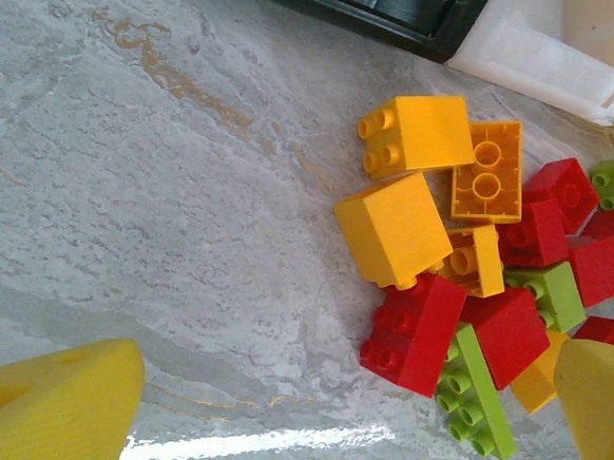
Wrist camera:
**Question:** Which way does the red lego at (561,179) travel if it's shoved inward, toward the photo's middle, left or right?
**Answer:** Left.

**Question:** If this photo were flipped upside down, would the red lego at (561,179) appear below the red block at (406,346)?
**Answer:** Yes.

**Question:** From the camera's view, the space between the red lego at (561,179) and the red block at (406,346) lies on which side of the red block at (406,346), right or left?
**Answer:** Right.

**Question:** Suppose the photo is turned upside down. Does the red block at (406,346) end up nearer the top than the red lego at (561,179)?
**Answer:** Yes.

